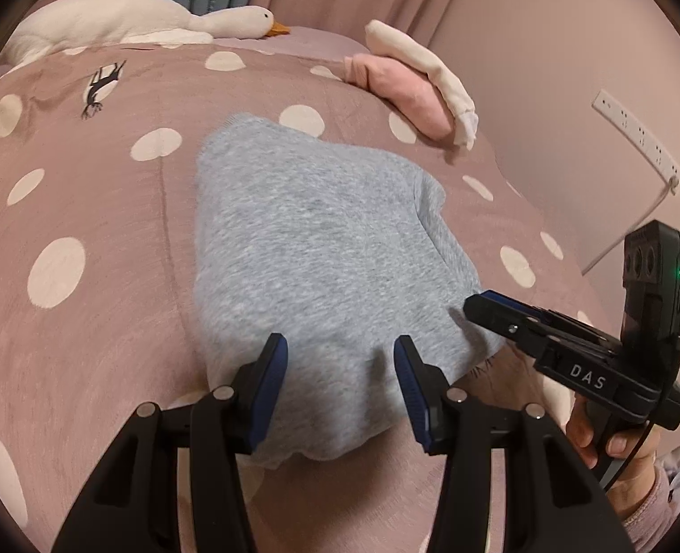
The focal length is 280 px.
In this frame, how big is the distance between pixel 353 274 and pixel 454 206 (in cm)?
26.5

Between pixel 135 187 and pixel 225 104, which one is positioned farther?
pixel 225 104

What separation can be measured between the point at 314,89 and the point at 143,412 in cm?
41.6

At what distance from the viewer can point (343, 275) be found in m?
0.14

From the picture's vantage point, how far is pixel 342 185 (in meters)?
0.17

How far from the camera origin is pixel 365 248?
0.16 m

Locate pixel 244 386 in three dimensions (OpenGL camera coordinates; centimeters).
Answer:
(-3.1, -3.6, -8.0)

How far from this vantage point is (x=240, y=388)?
79 millimetres

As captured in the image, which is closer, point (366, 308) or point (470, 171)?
point (366, 308)

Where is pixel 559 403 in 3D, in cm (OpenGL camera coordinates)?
(23.6, -13.7, -20.1)

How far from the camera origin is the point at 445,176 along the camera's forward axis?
387 millimetres

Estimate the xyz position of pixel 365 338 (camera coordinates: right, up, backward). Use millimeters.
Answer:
(12, -31, -134)

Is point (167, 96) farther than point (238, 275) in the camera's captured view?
Yes

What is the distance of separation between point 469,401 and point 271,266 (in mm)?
99

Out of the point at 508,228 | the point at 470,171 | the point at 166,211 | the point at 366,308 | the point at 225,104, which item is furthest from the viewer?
the point at 470,171

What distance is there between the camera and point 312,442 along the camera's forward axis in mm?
105

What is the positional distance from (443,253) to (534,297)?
200 mm

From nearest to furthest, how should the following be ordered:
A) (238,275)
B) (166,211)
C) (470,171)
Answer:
(238,275), (166,211), (470,171)

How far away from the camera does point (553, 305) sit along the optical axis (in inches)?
11.84

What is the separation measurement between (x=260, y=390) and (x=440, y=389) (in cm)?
5.8

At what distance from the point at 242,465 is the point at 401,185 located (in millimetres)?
223

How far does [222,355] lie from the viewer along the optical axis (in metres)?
0.11

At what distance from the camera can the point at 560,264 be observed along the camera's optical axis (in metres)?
0.39
